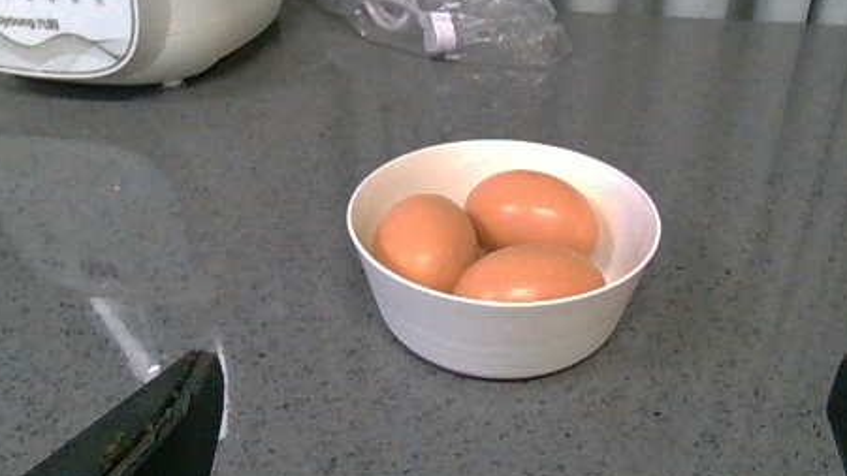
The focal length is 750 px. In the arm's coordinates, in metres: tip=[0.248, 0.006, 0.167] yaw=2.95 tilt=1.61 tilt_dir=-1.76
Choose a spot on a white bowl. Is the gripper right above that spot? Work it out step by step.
White bowl: pixel (490, 324)
Spot straight below the gripper: below the picture
Offset right in the picture ≈ 0.001 m
Offset up in the picture ≈ 0.118 m
Picture right, in the arm's axes = (cos(yaw), sin(yaw)) = (cos(2.95), sin(2.95)) = (-0.982, 0.190)
Picture up, in the arm's axes = (-sin(yaw), cos(yaw)) = (-0.190, -0.982)
Move = offset right × picture right + offset up × picture up = 0.001 × (-0.982, 0.190) + 0.118 × (-0.190, -0.982) = (-0.023, -0.116) m
Target = tip + move = (0.248, 0.006) + (-0.023, -0.116) = (0.225, -0.110) m
Distance to move = √((-0.023)² + (-0.116)²) = 0.118 m
Lined up (within 0.02 m)? 0.118 ≥ 0.02, so no
